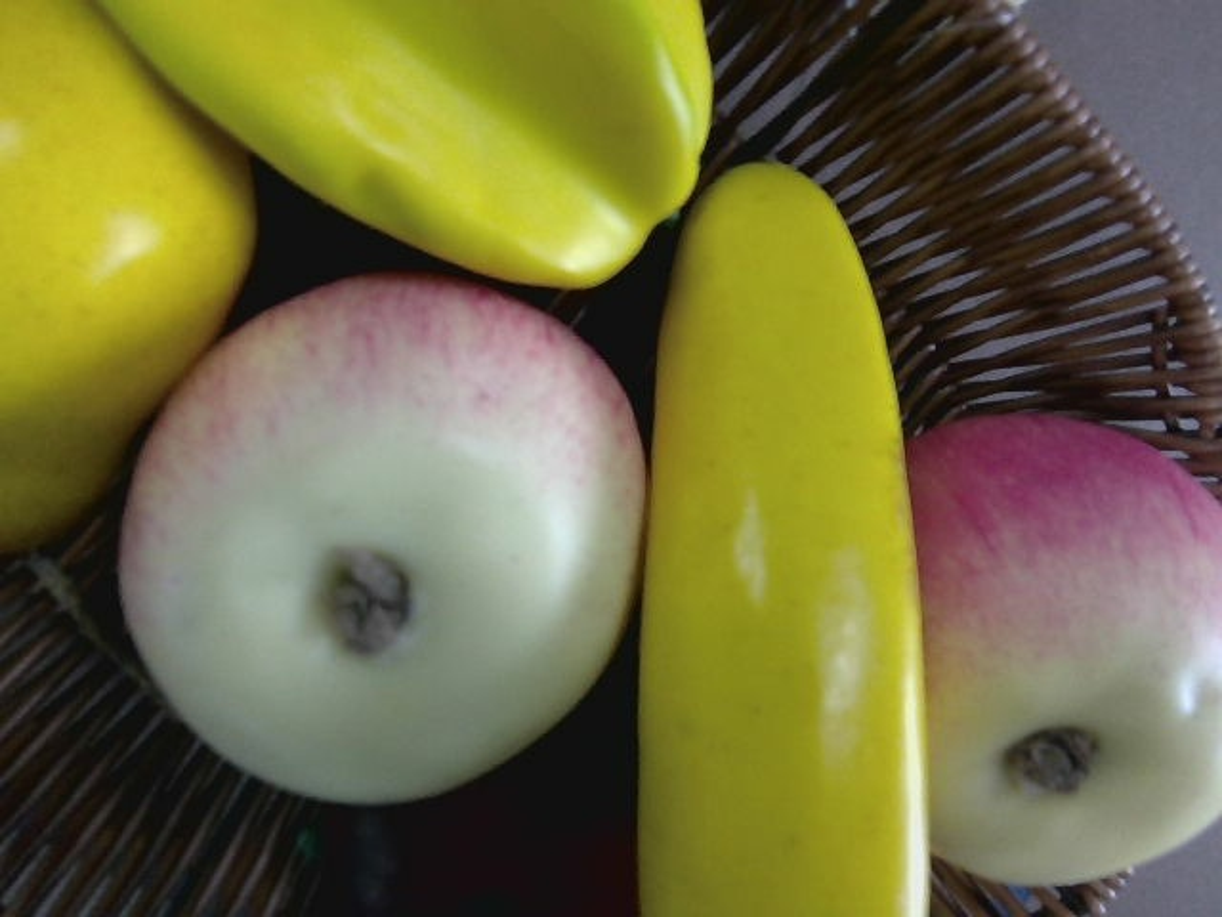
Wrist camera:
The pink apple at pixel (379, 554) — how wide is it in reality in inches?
2.7 inches

